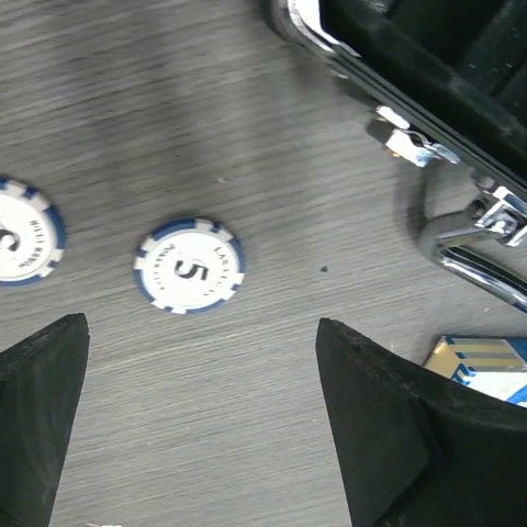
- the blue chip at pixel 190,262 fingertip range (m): 0.029
